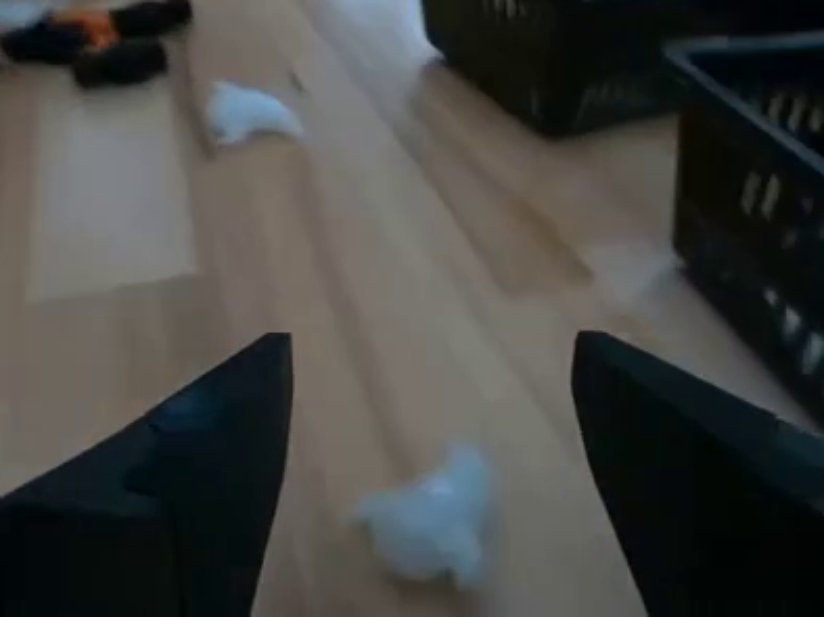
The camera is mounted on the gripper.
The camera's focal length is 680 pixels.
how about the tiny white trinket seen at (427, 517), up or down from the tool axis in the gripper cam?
Needs to go down.
